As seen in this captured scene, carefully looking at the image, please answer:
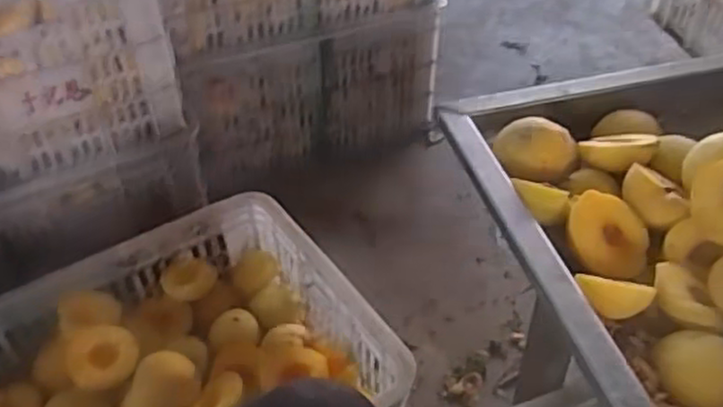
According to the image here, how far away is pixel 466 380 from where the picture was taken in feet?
3.32

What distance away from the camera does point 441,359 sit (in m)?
1.04

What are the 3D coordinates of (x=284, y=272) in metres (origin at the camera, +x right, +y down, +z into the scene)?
(-0.098, 0.088, 0.912)

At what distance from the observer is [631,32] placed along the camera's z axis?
1.76 meters

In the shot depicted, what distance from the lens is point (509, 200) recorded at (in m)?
0.63

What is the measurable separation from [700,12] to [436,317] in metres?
0.62

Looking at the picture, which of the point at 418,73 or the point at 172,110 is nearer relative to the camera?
the point at 172,110

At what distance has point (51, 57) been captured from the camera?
830 mm

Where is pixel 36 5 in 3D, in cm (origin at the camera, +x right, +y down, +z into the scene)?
(-36.4, -22.1, 79.5)

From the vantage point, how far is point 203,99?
3.888 ft

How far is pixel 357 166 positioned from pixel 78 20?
2.085ft

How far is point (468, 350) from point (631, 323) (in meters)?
0.51

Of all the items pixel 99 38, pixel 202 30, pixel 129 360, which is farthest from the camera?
pixel 202 30

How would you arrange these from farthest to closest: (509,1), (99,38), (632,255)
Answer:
(509,1), (99,38), (632,255)

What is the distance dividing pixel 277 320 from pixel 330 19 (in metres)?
0.58

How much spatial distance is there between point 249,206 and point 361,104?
1.668 feet

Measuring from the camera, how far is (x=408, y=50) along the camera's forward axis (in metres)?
1.31

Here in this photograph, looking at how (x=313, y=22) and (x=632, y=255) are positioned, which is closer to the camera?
(x=632, y=255)

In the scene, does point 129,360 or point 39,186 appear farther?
point 39,186

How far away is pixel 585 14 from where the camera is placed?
5.844ft

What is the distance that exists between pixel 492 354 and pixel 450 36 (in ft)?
3.03

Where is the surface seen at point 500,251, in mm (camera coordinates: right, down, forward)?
(233, 81, 1196)

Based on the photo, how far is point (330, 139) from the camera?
1.35 m
